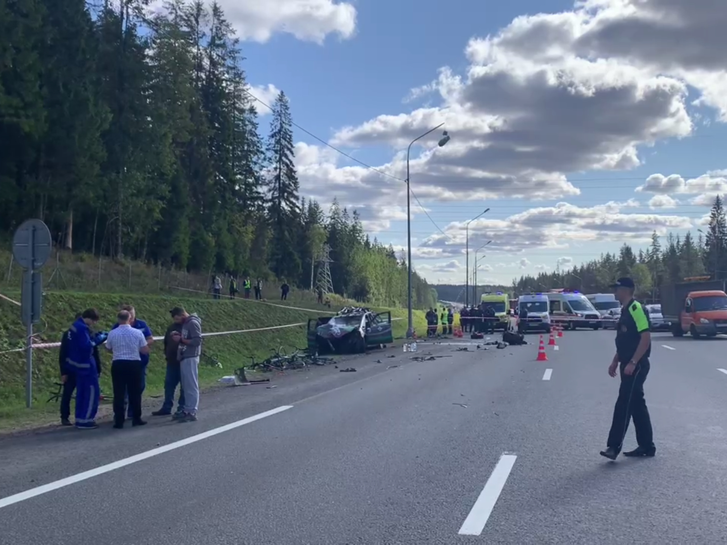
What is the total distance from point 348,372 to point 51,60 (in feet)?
86.2

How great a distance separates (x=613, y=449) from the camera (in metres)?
8.61

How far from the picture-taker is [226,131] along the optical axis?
206ft

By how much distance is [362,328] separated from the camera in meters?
30.0

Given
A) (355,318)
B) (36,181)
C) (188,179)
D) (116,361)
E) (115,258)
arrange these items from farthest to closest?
(188,179), (115,258), (36,181), (355,318), (116,361)

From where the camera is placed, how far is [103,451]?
9687 millimetres

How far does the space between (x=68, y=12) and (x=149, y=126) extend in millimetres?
7346

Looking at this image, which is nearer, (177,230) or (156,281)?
(156,281)

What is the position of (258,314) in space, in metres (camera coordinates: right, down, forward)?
(-5.04, 2.02, 39.02)

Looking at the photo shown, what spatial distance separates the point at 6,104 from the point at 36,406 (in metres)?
24.4

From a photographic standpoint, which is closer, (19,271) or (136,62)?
(19,271)

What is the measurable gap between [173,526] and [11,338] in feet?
49.8

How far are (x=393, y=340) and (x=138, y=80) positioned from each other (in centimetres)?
2076

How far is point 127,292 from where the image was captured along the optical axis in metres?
34.9

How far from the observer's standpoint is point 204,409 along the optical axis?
13542mm

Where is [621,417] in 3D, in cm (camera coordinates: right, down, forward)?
(277, 156, 864)

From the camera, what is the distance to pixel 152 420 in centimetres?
1226

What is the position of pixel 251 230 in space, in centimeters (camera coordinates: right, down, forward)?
(-1007, -374, 7310)

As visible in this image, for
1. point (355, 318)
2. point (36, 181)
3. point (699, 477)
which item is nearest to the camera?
point (699, 477)

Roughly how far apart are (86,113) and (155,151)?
22.2ft

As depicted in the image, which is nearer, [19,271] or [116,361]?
[116,361]

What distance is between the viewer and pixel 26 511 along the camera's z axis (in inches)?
270

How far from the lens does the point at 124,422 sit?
1184 cm
